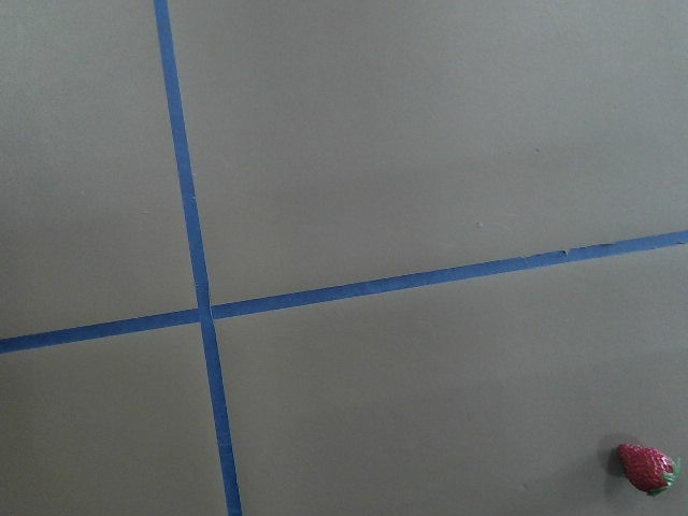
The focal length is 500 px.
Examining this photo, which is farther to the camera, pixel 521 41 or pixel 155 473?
pixel 521 41

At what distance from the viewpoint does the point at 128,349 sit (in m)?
0.357

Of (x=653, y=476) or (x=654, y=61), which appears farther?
(x=654, y=61)

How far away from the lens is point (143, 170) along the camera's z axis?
0.363m

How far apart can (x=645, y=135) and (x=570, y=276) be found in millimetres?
123

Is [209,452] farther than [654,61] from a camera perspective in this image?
No

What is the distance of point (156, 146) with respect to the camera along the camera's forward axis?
1.194 ft

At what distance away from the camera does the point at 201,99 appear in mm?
367

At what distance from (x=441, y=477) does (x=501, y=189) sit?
0.215m

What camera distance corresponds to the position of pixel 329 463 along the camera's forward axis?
1.175 ft

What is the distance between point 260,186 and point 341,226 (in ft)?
0.215

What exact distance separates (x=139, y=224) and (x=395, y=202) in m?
0.186

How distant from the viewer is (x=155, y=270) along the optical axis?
14.17 inches

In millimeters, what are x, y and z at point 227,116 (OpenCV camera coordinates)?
(-86, -106, 367)

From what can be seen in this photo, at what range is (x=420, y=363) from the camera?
364 mm

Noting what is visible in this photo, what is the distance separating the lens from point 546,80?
377mm

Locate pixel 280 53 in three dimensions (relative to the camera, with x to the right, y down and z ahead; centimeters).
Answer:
(-4.8, -15.4, 37.0)

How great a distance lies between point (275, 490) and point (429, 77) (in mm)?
321

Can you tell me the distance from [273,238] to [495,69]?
209mm

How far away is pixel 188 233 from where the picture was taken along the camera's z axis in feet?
1.187

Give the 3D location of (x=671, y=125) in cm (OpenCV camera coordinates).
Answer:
(24.8, -10.3, 37.8)
